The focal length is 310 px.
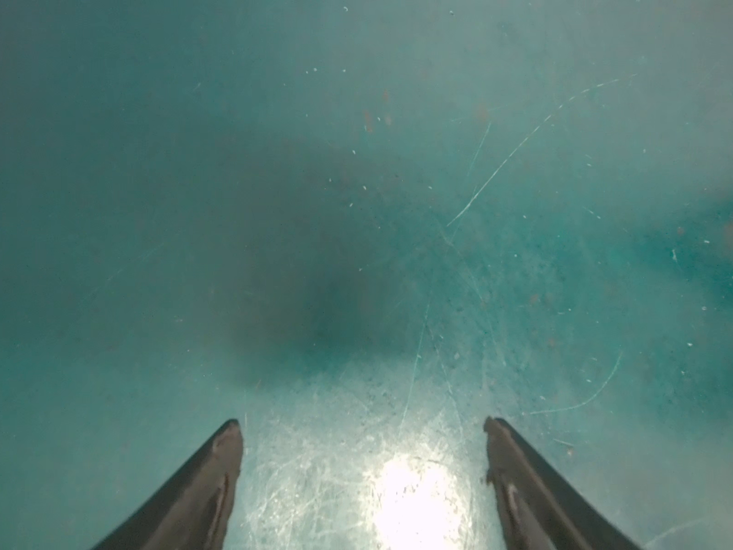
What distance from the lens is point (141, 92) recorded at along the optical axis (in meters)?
0.15

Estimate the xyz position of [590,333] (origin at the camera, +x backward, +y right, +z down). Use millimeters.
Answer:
(-163, 118, 29)

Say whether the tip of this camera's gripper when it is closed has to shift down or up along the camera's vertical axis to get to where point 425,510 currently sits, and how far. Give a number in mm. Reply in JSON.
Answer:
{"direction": "down", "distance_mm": 56}

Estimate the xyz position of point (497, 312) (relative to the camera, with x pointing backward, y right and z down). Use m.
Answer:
(-0.159, 0.067, 0.018)

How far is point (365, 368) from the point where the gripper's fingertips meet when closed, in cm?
5.6

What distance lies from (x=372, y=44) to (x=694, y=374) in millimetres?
238

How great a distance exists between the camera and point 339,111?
0.16 meters

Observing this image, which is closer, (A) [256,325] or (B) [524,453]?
(B) [524,453]

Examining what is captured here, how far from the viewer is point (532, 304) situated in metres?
0.16

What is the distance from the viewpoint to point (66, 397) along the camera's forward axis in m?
0.14

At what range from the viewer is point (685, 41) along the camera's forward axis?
7.05 inches

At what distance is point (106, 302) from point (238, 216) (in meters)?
0.07

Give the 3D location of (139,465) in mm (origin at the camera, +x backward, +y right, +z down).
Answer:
(-139, -101, 79)

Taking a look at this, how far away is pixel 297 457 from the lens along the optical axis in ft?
0.48

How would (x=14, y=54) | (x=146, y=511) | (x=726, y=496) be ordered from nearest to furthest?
(x=146, y=511) < (x=14, y=54) < (x=726, y=496)

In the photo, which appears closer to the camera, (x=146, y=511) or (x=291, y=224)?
(x=146, y=511)

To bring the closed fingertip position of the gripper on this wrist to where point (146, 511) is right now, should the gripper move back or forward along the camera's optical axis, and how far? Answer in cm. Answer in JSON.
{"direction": "back", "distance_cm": 3.3}

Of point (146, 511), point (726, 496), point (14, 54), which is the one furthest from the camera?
point (726, 496)

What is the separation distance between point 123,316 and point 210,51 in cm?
12.7

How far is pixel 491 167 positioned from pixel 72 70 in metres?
0.21

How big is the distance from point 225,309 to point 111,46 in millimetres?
132

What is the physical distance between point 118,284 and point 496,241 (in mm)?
184

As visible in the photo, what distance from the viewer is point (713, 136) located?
0.582 ft

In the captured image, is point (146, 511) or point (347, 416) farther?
point (347, 416)

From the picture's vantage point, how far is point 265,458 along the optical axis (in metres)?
0.14

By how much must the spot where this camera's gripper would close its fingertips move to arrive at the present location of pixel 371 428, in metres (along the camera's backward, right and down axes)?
(-0.054, 0.004, 0.020)

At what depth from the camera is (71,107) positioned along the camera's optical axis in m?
0.14
